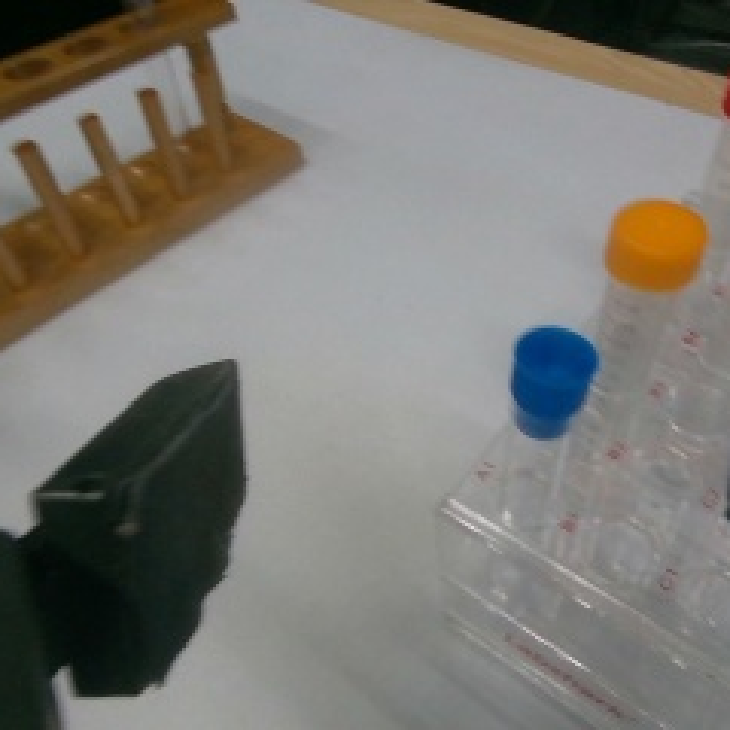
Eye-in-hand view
### how long the blue cap at pixel (555, 357) is? Answer in a sentence.
The true length of the blue cap at pixel (555, 357), not its pixel size, is 2.3 cm.

### How much is the width of the blue cap at pixel (555, 357)? Answer in a sentence.
The blue cap at pixel (555, 357) measures 1.4 cm across.

